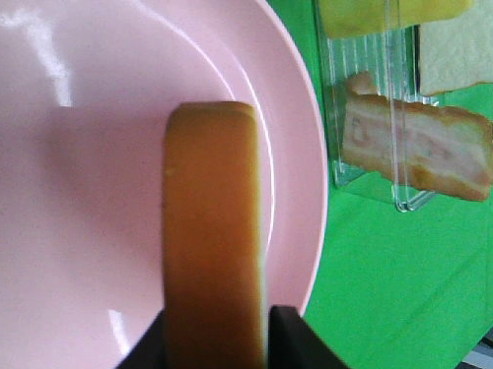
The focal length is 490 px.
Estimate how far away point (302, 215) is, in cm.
24.6
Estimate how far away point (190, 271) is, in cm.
8.5
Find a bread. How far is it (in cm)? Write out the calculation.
Pixel: (216, 314)
Opposite edges: (164, 289), (262, 286)
Size in pixels = sqrt((262 - 164)^2 + (289 - 286)^2) = 98 px
Physical size: about 1.7 cm
Depth = focal length * physical size / size in pixels = 490 * 1.7 / 98 = 8.5 cm
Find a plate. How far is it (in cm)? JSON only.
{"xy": [42, 98], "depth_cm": 16.7}
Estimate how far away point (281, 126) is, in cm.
23.1
